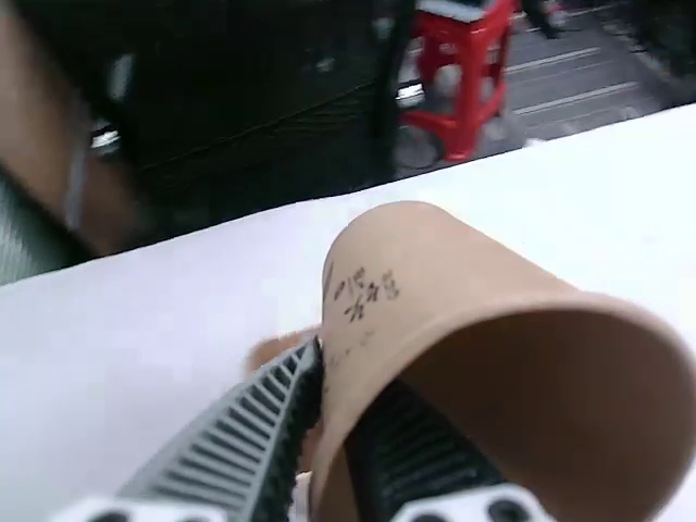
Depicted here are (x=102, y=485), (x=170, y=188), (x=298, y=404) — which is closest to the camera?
(x=298, y=404)

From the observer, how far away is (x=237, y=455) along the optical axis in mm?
90

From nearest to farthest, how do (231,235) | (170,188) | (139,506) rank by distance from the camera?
1. (139,506)
2. (231,235)
3. (170,188)

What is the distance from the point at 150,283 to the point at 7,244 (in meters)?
0.607

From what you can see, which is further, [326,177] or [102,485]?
[326,177]

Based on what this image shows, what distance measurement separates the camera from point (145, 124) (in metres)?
0.655

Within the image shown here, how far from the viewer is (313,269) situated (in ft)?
1.580

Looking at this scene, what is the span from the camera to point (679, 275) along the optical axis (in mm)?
468

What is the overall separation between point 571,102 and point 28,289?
166.8 cm

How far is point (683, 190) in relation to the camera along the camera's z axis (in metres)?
0.529

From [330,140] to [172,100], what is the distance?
24.8 centimetres

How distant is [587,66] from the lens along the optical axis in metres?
1.758

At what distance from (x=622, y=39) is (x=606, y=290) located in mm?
1810

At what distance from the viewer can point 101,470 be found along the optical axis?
0.379 metres

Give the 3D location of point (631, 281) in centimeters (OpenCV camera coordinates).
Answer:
(26.7, 1.9, 46.6)

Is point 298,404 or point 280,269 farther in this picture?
point 280,269

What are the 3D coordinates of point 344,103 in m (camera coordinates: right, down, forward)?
(-0.006, -0.238, 0.744)

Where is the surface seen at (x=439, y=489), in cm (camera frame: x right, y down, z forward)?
(1.6, 3.9, 8.4)

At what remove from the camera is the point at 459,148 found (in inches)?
56.36

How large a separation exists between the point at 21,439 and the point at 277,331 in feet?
0.720

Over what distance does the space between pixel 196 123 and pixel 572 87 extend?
1.462 meters

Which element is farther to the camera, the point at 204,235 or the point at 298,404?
the point at 204,235

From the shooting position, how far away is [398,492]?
0.085m
